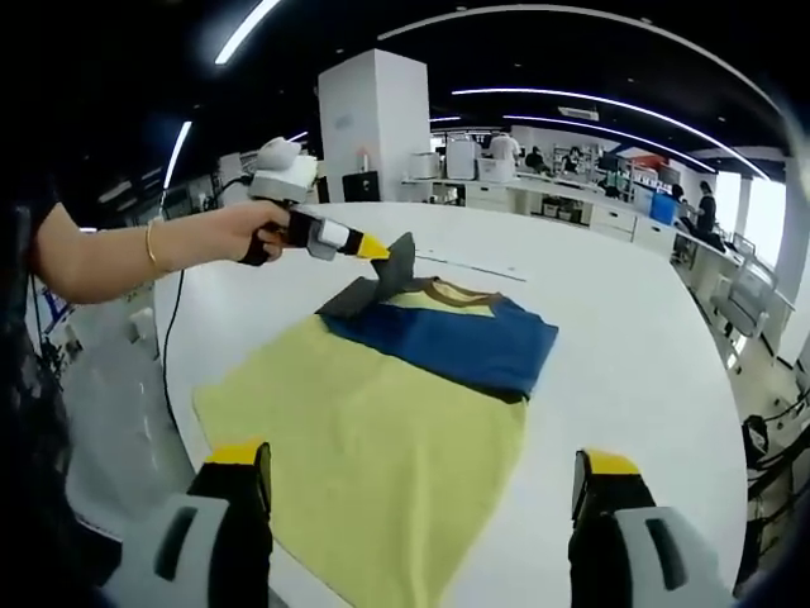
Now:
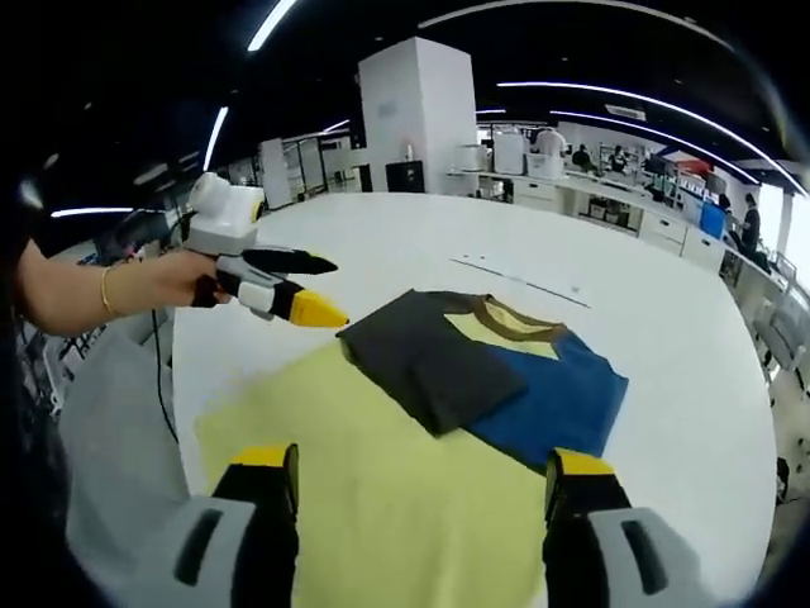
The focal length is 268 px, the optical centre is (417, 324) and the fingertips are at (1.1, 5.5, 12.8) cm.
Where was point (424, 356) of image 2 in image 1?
[385, 321]
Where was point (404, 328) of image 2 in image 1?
[367, 303]
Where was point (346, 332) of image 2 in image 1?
[321, 309]
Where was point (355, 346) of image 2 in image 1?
[328, 319]
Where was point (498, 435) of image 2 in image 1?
[449, 371]
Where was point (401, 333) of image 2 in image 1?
[365, 306]
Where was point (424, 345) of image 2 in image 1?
[385, 313]
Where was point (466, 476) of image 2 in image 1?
[427, 401]
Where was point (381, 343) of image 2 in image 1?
[350, 315]
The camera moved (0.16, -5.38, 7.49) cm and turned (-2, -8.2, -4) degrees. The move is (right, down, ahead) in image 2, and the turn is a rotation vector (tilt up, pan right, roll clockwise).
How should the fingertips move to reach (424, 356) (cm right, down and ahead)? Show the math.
Same point in image 1: (385, 321)
Lens distortion: small
Corrected for the turn = (385, 321) rotated by (2, 8.2, 4) degrees = (424, 311)
Disparity in y = 311 - 356 = -45 px
Pixels from centre = 311 - 324 = -13 px
Depth = (focal length * move down - pixels from centre * move ahead) / disparity = (268 * (-5.38) - (-13) * 7.49) / (-45) = (-1441.84 - (-97.37)) / (-45) = -1344.47 / (-45) = 29.9 cm
Right of the camera = (x - centre x) * depth / focal length = (424 - 417) * 29.9 / 268 = 0.8 cm
Down from the camera = (y - centre y) * depth / focal length = (356 - 324) * 29.9 / 268 = 3.6 cm
From the fingertips = (right, down, depth) - fingertips = (0.8, 3.6, 29.9) - (1.1, 5.5, 12.8) = (-0.3, -1.9, 17.1) cm
If I closed now, would that point be between the fingertips? no
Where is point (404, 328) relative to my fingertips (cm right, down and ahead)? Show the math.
Same point in image 1: (367, 303)
Lens distortion: small
Corrected for the turn = (367, 303) rotated by (2, 8.2, 4) degrees = (408, 292)
Disparity in y = 292 - 328 = -36 px
Pixels from centre = 292 - 324 = -32 px
Depth = (focal length * move down - pixels from centre * move ahead) / disparity = (268 * (-5.38) - (-32) * 7.49) / (-36) = (-1441.84 - (-239.68)) / (-36) = -1202.16 / (-36) = 33.4 cm
Right of the camera = (x - centre x) * depth / focal length = (404 - 417) * 33.4 / 268 = -1.6 cm
Down from the camera = (y - centre y) * depth / focal length = (328 - 324) * 33.4 / 268 = 0.5 cm
From the fingertips = (right, down, depth) - fingertips = (-1.6, 0.5, 33.4) - (1.1, 5.5, 12.8) = (-2.7, -5.0, 20.6) cm
If I closed now, would that point be between the fingertips? no
